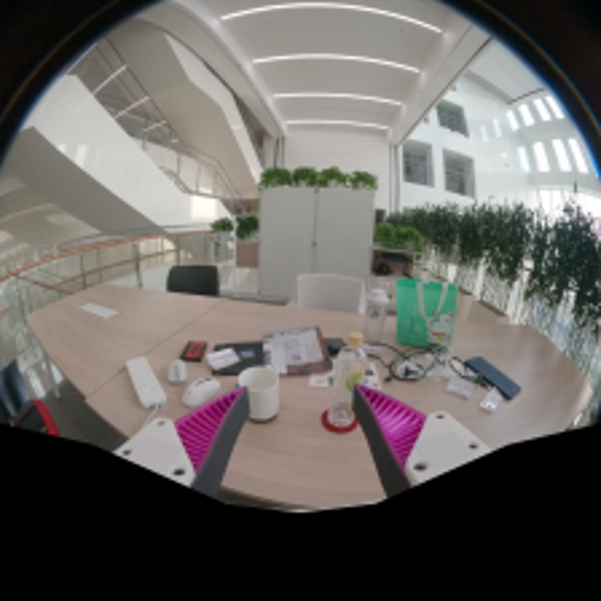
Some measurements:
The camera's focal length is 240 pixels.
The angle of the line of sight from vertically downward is 72 degrees.
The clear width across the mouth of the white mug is 7.6 centimeters.
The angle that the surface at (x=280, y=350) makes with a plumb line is 81 degrees.
